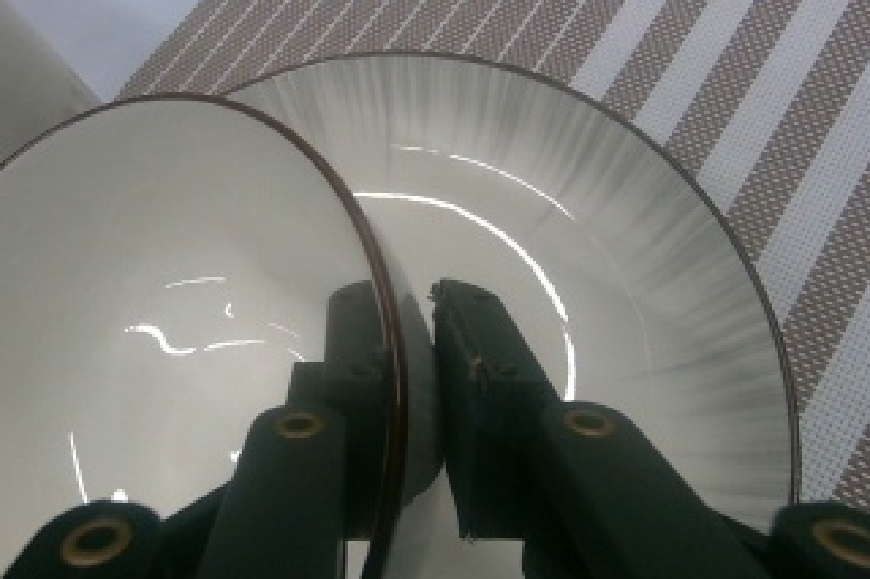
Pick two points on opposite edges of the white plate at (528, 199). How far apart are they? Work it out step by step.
True size: about 13.5 cm
Edges: (327, 61), (792, 406)
Size in the image = sqrt((792 - 327)^2 + (406 - 61)^2) = 579 px
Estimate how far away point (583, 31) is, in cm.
18.9
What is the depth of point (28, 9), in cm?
26.9
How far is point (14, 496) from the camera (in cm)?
13.7
